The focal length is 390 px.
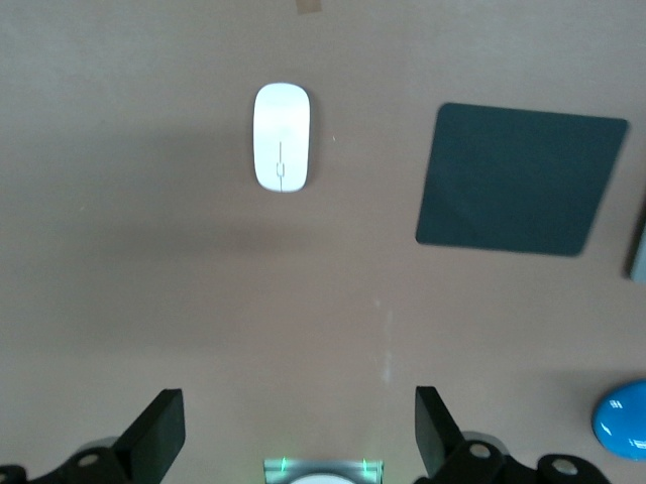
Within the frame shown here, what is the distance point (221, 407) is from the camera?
58.3cm

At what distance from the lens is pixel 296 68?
0.400 meters

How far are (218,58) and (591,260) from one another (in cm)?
49.1

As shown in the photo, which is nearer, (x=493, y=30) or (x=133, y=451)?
(x=133, y=451)

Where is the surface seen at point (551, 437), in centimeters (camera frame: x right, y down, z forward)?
(34.6, 29.3, 59.5)

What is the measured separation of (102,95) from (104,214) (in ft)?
0.447

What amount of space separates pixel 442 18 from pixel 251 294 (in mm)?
376

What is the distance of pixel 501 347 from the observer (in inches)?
20.87

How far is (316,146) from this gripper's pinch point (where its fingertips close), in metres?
0.317

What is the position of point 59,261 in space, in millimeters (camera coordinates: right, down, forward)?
(-339, 19, 492)

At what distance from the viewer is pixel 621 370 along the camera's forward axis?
21.34 inches

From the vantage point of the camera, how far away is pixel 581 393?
1.836 feet

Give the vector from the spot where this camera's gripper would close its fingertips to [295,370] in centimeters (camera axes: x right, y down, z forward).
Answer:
(-3.3, 11.3, 38.8)

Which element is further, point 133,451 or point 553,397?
point 553,397

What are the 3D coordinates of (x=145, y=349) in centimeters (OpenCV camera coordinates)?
(-25.2, 14.4, 54.3)

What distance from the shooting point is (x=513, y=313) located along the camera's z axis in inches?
20.03

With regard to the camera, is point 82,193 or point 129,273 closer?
point 82,193

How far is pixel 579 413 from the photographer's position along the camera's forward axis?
575 millimetres

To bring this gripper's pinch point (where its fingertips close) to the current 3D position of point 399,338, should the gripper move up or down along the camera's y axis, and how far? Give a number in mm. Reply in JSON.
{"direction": "down", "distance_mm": 62}

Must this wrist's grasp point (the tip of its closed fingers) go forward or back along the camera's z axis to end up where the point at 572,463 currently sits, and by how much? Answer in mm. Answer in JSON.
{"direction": "back", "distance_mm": 70}

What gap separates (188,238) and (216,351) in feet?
0.556

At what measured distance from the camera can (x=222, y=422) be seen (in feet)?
1.951

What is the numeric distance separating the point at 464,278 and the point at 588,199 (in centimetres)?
16.6

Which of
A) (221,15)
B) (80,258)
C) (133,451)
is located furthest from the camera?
(80,258)

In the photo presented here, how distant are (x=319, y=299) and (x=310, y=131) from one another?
0.211 meters

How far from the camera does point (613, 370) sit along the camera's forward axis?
54.2cm

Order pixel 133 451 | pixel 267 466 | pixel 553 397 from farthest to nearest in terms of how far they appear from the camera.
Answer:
pixel 267 466
pixel 553 397
pixel 133 451
